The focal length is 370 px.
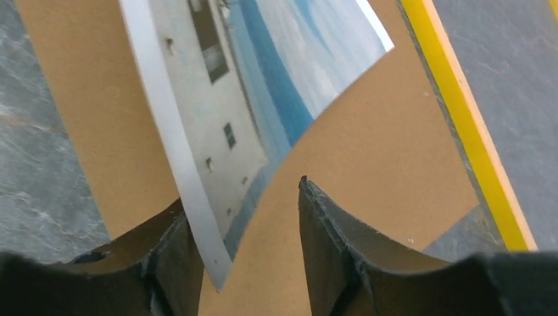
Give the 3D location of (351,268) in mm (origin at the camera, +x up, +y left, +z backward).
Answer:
(-20, -13, -67)

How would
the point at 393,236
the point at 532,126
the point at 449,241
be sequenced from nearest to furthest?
1. the point at 393,236
2. the point at 449,241
3. the point at 532,126

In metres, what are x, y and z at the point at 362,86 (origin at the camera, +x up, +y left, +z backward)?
(0.059, -0.068, -0.305)

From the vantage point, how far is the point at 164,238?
8.6 cm

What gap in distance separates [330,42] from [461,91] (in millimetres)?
147

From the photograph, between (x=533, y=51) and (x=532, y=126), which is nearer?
(x=532, y=126)

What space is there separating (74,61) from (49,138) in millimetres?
46

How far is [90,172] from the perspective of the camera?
192 mm

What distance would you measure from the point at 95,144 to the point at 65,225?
45mm

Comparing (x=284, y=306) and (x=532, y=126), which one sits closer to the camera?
(x=284, y=306)

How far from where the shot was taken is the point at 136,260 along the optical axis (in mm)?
70

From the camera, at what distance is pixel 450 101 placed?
1.184 ft

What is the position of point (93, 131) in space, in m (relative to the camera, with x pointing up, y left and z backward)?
(0.015, 0.102, -0.196)

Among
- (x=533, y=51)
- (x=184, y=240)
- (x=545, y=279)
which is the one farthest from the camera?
(x=533, y=51)

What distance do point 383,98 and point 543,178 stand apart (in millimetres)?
253

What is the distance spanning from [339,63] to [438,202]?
0.152m

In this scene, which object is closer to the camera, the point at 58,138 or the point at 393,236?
the point at 58,138

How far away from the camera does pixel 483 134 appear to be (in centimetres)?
35.5

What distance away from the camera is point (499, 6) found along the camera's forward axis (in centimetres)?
45.3

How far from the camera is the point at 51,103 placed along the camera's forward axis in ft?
0.622

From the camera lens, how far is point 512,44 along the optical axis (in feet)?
1.487

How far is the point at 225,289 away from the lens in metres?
0.219

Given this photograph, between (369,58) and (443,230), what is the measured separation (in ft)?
0.530
